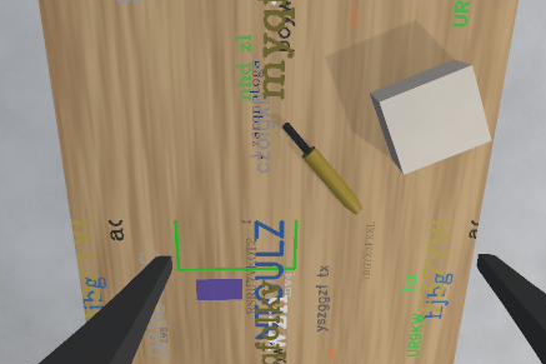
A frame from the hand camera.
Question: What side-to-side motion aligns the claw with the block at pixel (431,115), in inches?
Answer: right by 2.1 inches

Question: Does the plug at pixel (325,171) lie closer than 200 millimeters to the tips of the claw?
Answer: yep

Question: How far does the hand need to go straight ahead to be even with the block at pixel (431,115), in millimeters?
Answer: roughly 82 millimeters

